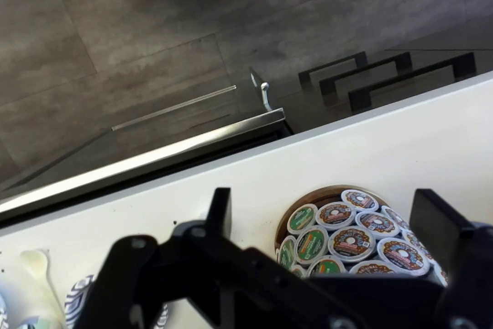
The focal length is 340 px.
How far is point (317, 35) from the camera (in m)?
1.230
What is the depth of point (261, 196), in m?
0.494
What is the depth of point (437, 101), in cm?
45.9
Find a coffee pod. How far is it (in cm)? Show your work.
Pixel: (351, 241)
Opposite edges: (327, 244), (375, 244)
Span in pixels = 375 − 327 = 48 px
Real span ≈ 4.9 cm
Distance from the camera = focal length × real span ÷ span in pixels = 340 × 4.9 ÷ 48 = 34.7 cm
